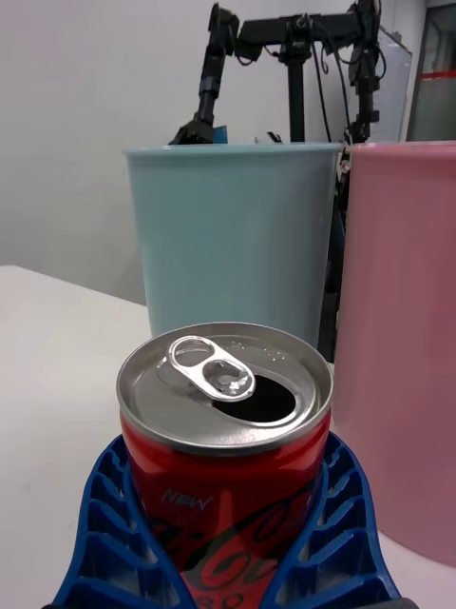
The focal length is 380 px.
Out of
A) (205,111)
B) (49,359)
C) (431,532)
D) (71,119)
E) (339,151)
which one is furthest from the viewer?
(71,119)

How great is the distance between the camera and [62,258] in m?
1.46

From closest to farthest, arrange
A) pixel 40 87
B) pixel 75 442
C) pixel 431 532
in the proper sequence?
pixel 431 532, pixel 75 442, pixel 40 87

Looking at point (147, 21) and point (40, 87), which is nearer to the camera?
point (40, 87)

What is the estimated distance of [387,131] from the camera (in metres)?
3.79

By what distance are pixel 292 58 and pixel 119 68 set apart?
40.94 inches

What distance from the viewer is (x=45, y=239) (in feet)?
4.54

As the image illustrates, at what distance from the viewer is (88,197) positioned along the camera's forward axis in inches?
58.72

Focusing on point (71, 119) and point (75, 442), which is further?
point (71, 119)

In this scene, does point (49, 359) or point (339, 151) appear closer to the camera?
point (339, 151)

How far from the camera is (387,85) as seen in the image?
3.45 meters

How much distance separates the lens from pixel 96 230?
155.5 centimetres

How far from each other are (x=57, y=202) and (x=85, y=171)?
0.17 metres

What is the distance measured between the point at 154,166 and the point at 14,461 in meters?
0.25

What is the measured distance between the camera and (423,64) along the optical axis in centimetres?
566.0

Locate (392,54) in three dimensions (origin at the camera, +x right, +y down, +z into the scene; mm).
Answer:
(1550, -2323, 3390)

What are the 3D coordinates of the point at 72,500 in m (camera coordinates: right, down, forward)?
(-0.106, 0.134, 0.258)

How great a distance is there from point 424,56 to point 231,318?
7242 mm

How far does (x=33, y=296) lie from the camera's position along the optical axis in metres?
0.60

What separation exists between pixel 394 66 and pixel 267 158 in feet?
14.07

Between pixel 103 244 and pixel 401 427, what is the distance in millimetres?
1563

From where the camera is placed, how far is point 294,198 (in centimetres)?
23.2

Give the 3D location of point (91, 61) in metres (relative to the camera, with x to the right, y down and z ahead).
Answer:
(-0.494, -0.918, 1.377)
